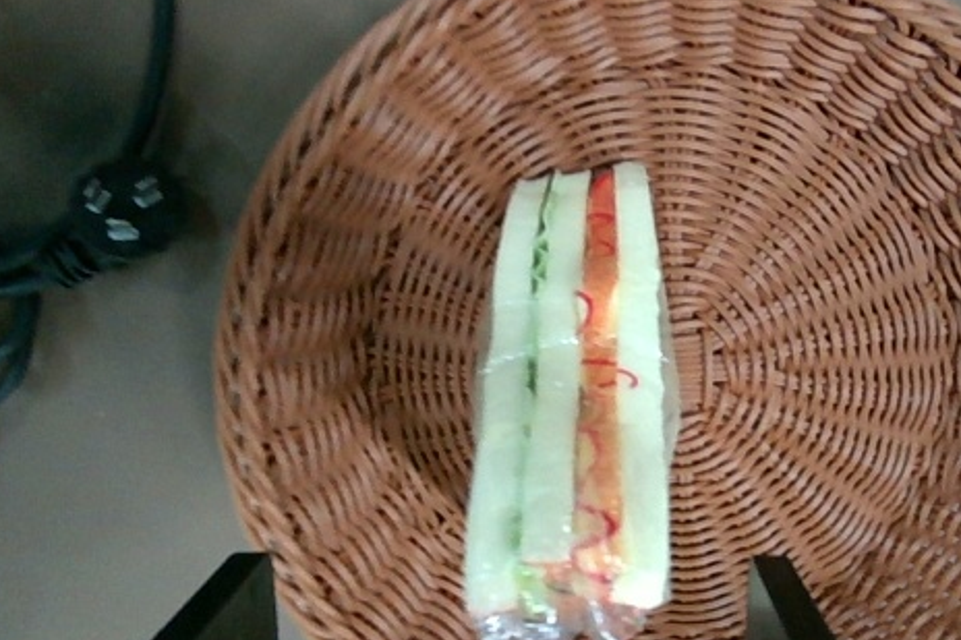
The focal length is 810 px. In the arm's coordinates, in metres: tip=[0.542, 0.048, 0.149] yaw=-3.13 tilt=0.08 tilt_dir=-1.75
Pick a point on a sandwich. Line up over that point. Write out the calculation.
Sandwich: at (572, 402)
Spot straight below the gripper: (524, 513)
Gap right in the picture ≈ 0.012 m
Gap up in the picture ≈ 0.023 m
Picture right, in the arm's axes = (cos(yaw), sin(yaw)) = (cos(-3.13), sin(-3.13)) = (-1.000, -0.012)
Picture up, in the arm's axes = (-sin(yaw), cos(yaw)) = (0.012, -1.000)
Move = gap right × picture right + gap up × picture up = 0.012 × (-1.000, -0.012) + 0.023 × (0.012, -1.000) = (-0.012, -0.023) m
New position = tip + move = (0.542, 0.048) + (-0.012, -0.023) = (0.530, 0.025) m
Length of the move = √((-0.012)² + (-0.023)²) = 0.026 m
Lined up already (within 0.02 m)? 0.026 ≥ 0.02, so no
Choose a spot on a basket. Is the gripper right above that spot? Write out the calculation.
Basket: at (904, 322)
Spot straight below the gripper: (524, 513)
Gap right in the picture ≈ 0.134 m
Gap up in the picture ≈ 0.033 m
Picture right, in the arm's axes = (cos(yaw), sin(yaw)) = (cos(-3.13), sin(-3.13)) = (-1.000, -0.012)
Picture up, in the arm's axes = (-sin(yaw), cos(yaw)) = (0.012, -1.000)
Move = gap right × picture right + gap up × picture up = 0.134 × (-1.000, -0.012) + 0.033 × (0.012, -1.000) = (-0.134, -0.035) m
New position = tip + move = (0.542, 0.048) + (-0.134, -0.035) = (0.408, 0.013) m
Length of the move = √((-0.134)² + (-0.035)²) = 0.138 m
Lined up (within 0.02 m)? 0.138 ≥ 0.02, so no
